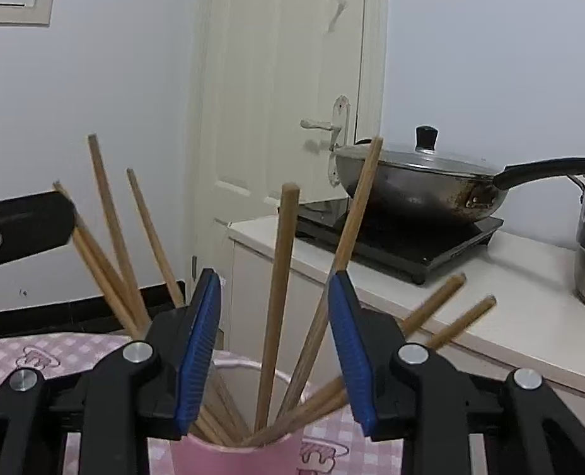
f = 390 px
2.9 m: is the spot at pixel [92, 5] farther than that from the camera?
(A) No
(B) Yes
(A)

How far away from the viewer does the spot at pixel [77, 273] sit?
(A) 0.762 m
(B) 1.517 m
(B)

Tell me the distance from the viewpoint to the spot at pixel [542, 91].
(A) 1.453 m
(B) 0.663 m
(B)

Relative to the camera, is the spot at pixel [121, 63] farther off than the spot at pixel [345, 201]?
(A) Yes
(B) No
(A)

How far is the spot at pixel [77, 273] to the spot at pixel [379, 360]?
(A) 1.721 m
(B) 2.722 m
(A)

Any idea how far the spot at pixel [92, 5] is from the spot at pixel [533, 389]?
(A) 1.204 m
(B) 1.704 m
(B)

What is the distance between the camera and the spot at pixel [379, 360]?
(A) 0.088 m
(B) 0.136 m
(A)

